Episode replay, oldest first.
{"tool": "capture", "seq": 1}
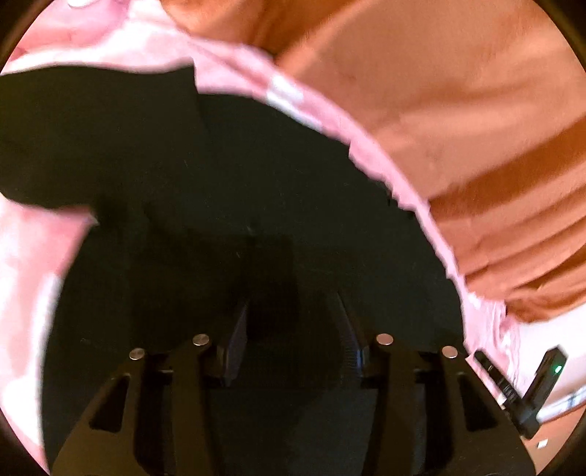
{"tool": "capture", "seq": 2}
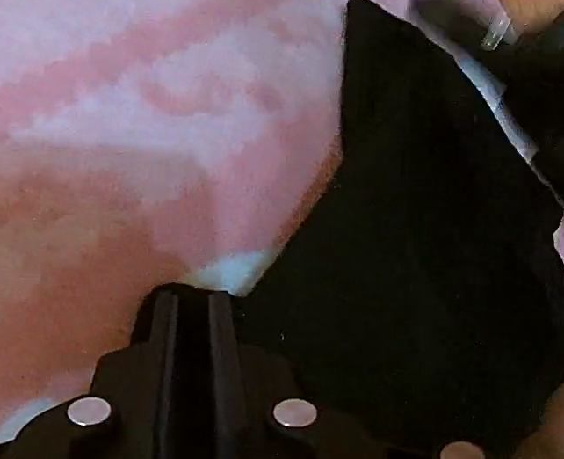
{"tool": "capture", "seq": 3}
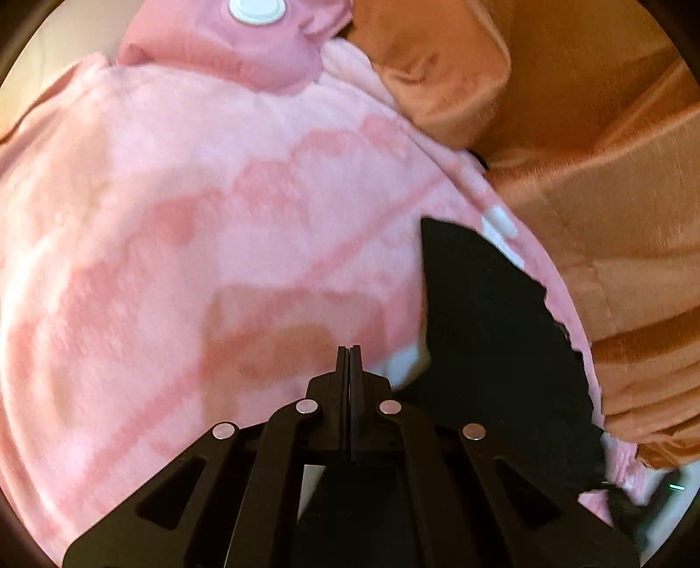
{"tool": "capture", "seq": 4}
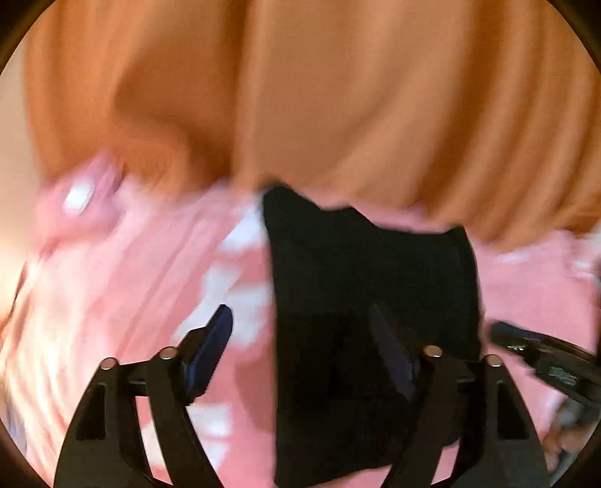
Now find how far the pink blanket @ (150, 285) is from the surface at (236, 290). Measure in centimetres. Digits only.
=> 11.8
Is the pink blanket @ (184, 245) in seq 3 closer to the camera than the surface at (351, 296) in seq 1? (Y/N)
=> Y.
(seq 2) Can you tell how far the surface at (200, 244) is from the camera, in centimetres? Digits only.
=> 13.7
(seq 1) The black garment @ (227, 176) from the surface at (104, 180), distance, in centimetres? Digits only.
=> 8.3
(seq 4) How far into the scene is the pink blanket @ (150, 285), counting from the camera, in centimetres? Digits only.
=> 24.9
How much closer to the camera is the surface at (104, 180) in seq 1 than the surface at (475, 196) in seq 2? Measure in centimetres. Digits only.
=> 13.5
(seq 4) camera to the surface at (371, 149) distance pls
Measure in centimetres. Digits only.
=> 29.5
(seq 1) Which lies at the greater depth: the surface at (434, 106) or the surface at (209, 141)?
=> surface at (434, 106)
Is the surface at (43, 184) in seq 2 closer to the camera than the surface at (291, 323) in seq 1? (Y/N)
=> Y.
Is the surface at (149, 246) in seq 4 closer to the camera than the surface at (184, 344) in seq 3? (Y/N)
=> N.
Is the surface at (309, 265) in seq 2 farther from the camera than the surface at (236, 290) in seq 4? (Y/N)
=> N.
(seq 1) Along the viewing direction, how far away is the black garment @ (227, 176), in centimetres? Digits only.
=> 14.4
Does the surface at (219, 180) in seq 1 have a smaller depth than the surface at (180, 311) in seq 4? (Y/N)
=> Y.
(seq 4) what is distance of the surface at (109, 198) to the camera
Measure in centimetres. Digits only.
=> 29.5
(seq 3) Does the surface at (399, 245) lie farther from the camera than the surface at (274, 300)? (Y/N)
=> Y.
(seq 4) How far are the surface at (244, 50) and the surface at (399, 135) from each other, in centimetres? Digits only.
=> 22.8
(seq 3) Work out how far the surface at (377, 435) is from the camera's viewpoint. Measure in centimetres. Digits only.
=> 7.0
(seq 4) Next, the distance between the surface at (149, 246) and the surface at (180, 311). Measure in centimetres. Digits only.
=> 12.1
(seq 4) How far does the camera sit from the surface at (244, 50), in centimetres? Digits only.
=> 18.4
